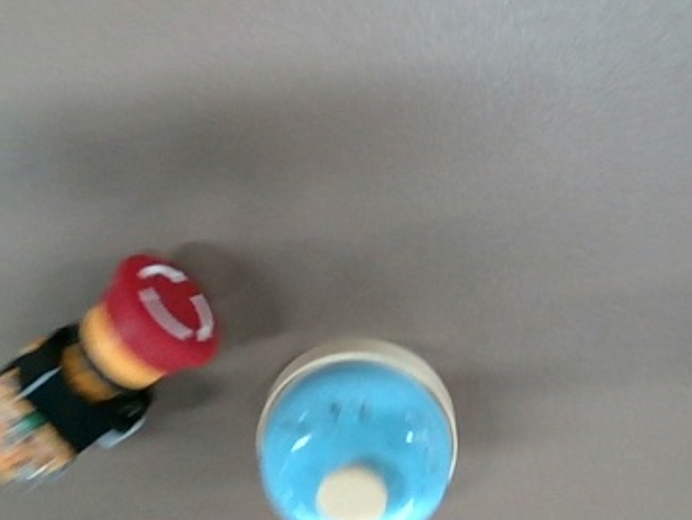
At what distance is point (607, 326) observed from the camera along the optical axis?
235 mm

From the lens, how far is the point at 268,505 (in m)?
0.260

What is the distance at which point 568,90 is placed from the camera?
0.218 m

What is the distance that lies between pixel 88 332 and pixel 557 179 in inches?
5.75

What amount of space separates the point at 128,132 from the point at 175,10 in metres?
0.039

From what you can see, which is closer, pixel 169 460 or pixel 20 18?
pixel 20 18

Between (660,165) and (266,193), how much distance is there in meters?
0.120

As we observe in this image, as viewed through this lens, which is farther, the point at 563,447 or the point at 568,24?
the point at 563,447

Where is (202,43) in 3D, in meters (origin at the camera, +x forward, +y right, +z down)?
(0.224, -0.042, -0.064)

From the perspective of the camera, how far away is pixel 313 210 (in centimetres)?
23.4

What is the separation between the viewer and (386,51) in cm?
22.0

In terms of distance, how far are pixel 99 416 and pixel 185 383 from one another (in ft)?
0.104

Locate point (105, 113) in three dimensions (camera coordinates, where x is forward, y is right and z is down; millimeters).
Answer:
(231, -73, -44)

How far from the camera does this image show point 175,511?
26.3 centimetres

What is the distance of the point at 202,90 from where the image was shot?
22.7cm

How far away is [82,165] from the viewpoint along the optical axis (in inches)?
9.29

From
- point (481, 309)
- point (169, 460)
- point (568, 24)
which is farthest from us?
point (169, 460)

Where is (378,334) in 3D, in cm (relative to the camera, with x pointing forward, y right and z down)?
(24.2, 1.1, 2.4)

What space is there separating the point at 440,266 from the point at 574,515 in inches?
3.91

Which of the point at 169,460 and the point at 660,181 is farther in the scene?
the point at 169,460

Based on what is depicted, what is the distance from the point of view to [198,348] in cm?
22.3

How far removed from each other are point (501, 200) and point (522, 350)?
49 mm

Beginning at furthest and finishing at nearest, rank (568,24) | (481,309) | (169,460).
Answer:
1. (169,460)
2. (481,309)
3. (568,24)
